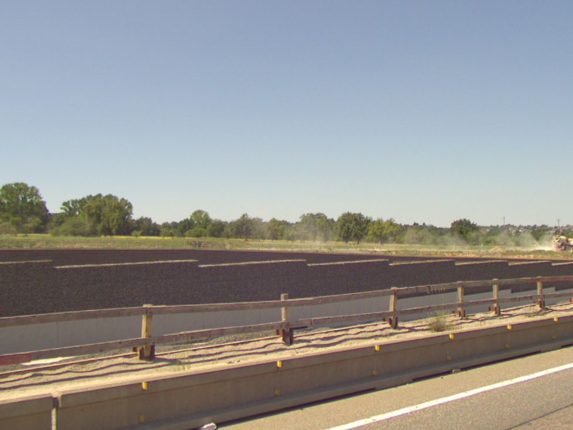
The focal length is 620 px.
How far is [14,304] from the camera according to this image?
3358cm

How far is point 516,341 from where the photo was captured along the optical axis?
926cm

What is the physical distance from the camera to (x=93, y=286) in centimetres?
3664

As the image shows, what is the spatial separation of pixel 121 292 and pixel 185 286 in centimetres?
466

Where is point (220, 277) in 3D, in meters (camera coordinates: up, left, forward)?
(-4.19, 4.66, 42.62)

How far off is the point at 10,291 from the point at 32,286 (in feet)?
3.79

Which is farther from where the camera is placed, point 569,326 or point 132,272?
point 132,272

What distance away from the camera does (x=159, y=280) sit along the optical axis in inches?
1557

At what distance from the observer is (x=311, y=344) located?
522 inches

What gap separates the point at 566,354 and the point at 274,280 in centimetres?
3723

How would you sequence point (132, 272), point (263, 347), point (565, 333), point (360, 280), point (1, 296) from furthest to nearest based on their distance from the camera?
1. point (360, 280)
2. point (132, 272)
3. point (1, 296)
4. point (263, 347)
5. point (565, 333)

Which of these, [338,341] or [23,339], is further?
[23,339]

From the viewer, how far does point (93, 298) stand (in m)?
36.6

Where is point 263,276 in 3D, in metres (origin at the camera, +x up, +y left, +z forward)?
(-4.34, 1.70, 45.17)

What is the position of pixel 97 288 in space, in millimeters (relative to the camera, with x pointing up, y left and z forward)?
(-4284, 11411, 36772)

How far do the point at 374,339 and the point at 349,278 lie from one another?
1454 inches

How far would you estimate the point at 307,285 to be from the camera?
48.1 metres

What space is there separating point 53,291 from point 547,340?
3083cm

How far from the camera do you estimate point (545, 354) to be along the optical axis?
29.9 feet

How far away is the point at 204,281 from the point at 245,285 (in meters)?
3.47

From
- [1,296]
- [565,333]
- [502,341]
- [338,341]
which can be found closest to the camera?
[502,341]

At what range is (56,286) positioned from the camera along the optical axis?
115 ft

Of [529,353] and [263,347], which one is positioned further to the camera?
[263,347]
